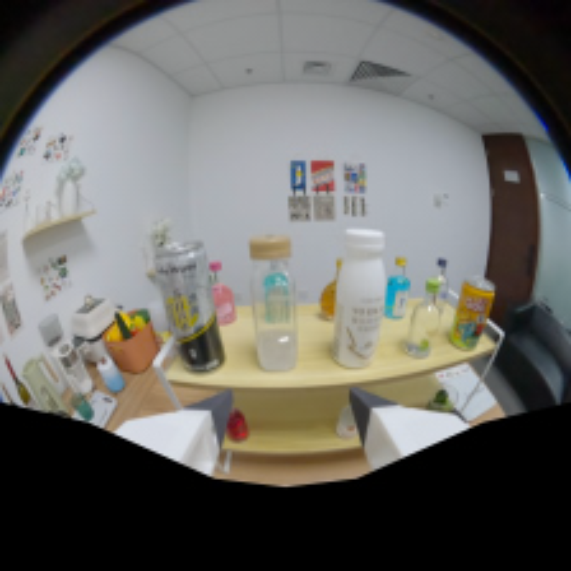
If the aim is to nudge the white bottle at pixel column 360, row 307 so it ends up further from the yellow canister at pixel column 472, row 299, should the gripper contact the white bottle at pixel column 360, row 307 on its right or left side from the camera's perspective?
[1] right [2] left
1
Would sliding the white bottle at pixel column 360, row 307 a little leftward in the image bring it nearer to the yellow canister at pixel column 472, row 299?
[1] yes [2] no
2
